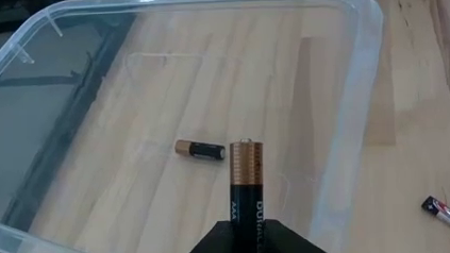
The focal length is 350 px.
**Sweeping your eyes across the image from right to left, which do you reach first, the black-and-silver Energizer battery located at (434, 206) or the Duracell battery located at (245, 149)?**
the black-and-silver Energizer battery

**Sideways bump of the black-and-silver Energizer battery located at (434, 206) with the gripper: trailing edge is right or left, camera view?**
left

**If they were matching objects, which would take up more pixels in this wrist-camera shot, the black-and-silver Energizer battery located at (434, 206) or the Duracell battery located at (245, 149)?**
the Duracell battery

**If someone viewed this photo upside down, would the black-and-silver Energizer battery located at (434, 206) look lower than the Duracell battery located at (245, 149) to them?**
no

